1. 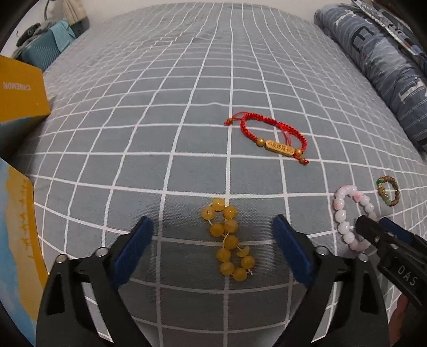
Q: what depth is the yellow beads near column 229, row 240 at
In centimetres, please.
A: 10.7cm
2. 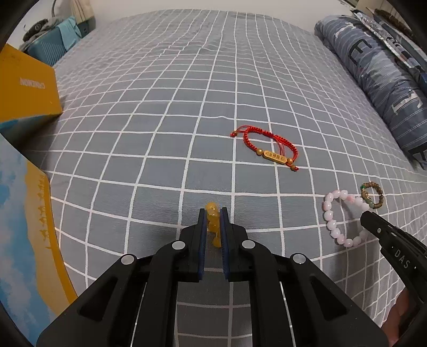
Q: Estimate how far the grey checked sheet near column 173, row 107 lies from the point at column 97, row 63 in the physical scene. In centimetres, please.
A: 41.6cm
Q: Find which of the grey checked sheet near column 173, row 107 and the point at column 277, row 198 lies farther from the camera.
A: The grey checked sheet near column 173, row 107
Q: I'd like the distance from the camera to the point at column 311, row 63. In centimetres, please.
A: 41.1cm
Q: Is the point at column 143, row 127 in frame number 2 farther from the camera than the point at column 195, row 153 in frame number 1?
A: Yes
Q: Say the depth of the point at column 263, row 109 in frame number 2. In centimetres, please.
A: 23.3cm
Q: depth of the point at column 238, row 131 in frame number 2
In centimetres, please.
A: 20.0cm
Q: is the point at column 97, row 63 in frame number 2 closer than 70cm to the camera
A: Yes
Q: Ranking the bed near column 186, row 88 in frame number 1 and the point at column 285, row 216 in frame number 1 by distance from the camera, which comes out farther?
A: The bed near column 186, row 88 in frame number 1
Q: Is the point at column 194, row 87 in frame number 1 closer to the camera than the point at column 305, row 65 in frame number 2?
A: Yes
